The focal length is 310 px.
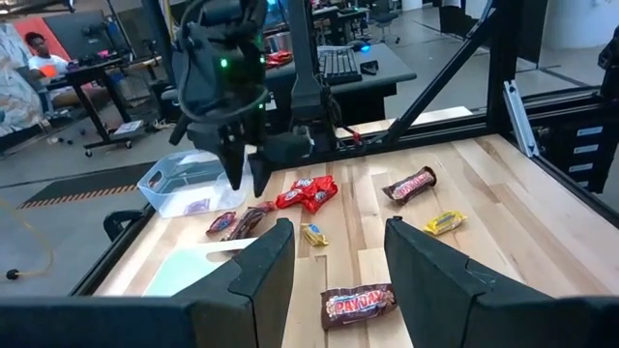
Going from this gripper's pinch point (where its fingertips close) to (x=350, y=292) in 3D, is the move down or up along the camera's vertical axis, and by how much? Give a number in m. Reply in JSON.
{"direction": "down", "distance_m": 0.109}

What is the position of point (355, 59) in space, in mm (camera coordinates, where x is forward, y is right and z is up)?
(1155, 160, 434)

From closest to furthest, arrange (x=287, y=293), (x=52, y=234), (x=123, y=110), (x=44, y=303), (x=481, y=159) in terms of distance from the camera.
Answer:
(x=44, y=303) < (x=287, y=293) < (x=481, y=159) < (x=52, y=234) < (x=123, y=110)

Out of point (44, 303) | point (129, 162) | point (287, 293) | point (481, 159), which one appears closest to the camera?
point (44, 303)

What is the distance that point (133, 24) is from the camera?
4.29 meters

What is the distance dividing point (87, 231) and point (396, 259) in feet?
9.14

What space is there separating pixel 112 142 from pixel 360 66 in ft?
12.20

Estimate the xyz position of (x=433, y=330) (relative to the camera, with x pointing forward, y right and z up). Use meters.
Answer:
(0.073, 0.028, -0.036)

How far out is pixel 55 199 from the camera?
2901 mm

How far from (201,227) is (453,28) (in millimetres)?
5839

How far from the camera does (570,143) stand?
632mm

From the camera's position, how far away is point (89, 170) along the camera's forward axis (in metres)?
3.36

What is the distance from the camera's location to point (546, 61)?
3.27m

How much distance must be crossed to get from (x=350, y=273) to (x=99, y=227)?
2523 millimetres

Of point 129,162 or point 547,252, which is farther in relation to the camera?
point 129,162

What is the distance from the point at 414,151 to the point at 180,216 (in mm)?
487

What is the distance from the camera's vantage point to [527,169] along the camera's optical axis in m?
0.52

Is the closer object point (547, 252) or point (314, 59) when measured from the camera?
point (547, 252)

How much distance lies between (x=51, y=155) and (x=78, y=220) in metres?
2.39

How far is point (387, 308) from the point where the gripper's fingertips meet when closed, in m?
0.26

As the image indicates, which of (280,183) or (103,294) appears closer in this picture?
(103,294)

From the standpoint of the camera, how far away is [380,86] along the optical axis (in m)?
0.93

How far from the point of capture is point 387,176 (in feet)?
1.92

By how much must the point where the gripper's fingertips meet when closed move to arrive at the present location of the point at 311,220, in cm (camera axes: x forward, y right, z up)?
(40.8, -1.1, -5.3)

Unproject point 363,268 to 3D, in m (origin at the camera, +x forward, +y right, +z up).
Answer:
(0.408, 0.066, -0.119)

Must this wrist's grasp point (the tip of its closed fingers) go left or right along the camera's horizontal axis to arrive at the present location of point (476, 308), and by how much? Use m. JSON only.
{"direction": "right", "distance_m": 0.020}

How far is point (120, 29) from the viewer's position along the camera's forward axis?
3.68 meters
